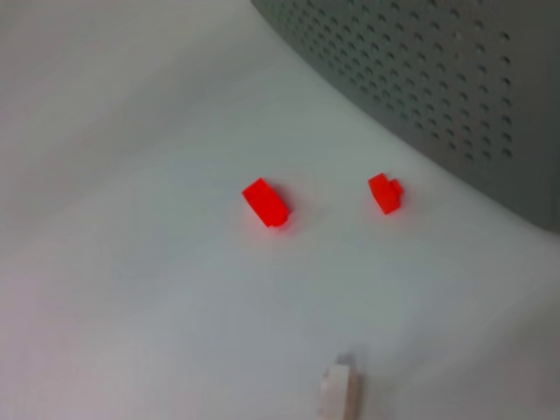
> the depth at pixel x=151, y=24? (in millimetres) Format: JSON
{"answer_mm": 457}
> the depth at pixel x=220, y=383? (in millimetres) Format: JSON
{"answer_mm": 278}
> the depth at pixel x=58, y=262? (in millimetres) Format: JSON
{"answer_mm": 363}
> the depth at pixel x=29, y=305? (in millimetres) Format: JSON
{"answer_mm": 354}
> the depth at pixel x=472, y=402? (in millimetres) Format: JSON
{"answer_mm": 232}
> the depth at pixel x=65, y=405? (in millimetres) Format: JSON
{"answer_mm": 306}
